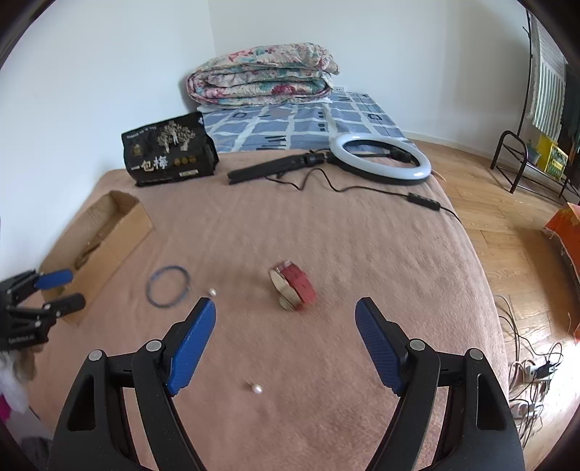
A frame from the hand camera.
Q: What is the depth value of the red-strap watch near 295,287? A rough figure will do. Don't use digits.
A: Twenty-one centimetres.
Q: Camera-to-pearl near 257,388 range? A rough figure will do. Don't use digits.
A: Nineteen centimetres.
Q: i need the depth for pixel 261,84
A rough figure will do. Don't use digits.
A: Eighty-eight centimetres.
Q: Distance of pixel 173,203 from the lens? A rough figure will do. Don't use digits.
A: Forty-two centimetres.
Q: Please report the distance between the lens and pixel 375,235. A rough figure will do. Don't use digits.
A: Thirty-two centimetres.
